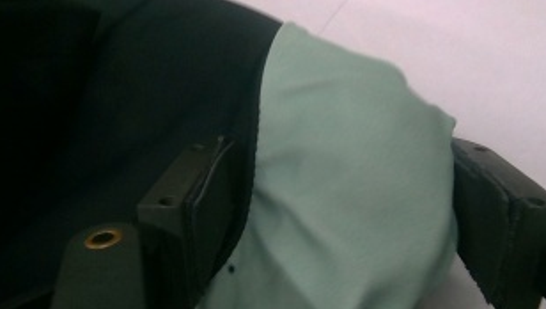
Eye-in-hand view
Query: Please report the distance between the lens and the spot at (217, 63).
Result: I'd say 15.2 centimetres.
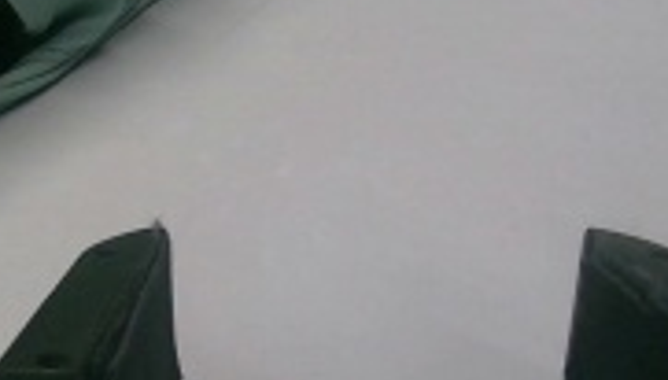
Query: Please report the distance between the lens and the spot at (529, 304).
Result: I'd say 16.8 centimetres.
